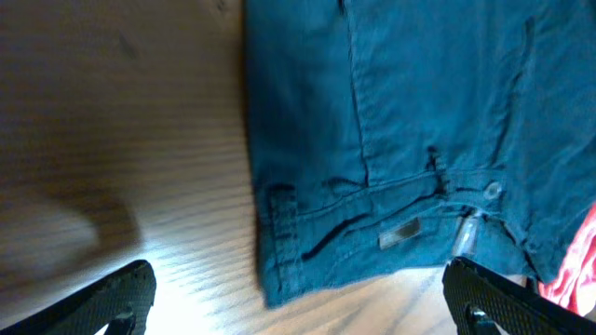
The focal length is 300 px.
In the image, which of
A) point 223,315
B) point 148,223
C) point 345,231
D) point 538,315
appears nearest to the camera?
point 538,315

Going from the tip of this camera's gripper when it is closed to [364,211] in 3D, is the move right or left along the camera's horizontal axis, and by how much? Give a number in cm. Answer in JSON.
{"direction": "right", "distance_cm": 3.9}

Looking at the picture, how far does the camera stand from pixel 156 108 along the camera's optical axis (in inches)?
4.23

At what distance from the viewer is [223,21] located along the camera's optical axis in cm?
11.8

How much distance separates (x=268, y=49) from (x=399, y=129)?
0.102 m

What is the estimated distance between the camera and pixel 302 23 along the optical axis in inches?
5.48

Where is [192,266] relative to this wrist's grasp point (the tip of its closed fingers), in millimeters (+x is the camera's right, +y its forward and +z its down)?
(-43, 27, 6)

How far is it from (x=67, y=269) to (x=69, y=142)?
41mm

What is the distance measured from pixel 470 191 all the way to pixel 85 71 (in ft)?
0.856

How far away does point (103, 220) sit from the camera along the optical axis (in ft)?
0.334

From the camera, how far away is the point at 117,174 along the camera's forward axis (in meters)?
0.103

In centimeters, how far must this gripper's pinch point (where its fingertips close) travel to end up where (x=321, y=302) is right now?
8.8

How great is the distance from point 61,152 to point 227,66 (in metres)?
0.064

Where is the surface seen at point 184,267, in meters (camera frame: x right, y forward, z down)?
(-0.046, 0.121, 0.040)

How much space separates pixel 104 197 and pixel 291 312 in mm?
106

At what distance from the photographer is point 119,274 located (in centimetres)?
8.1

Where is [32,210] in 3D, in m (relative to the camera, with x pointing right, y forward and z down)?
(-0.081, 0.090, 0.013)

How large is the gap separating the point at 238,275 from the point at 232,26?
0.106 metres

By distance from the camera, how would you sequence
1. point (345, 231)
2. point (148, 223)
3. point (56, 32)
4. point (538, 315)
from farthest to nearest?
1. point (345, 231)
2. point (148, 223)
3. point (56, 32)
4. point (538, 315)

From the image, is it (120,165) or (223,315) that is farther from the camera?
(223,315)

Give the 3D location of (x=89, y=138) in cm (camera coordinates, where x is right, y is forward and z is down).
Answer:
(-6.8, 9.7, -1.0)

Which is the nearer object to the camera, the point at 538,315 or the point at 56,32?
the point at 538,315

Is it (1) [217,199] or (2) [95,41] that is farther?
(1) [217,199]

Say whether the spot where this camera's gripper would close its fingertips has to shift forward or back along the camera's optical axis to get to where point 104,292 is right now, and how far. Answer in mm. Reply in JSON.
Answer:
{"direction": "back", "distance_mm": 22}

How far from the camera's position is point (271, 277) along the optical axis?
0.480 feet

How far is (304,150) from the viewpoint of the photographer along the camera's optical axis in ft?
0.492

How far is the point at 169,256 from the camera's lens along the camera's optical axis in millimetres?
116
